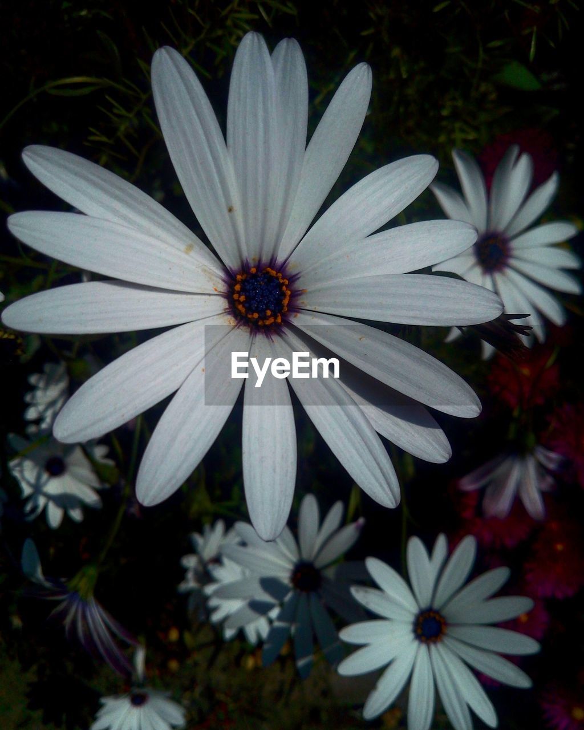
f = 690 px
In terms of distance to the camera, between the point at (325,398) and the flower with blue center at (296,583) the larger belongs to the flower with blue center at (296,583).
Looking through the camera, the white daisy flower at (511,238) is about 20 centimeters away.
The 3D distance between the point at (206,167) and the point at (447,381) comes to 6 centimeters.
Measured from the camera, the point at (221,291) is 14 centimeters away.
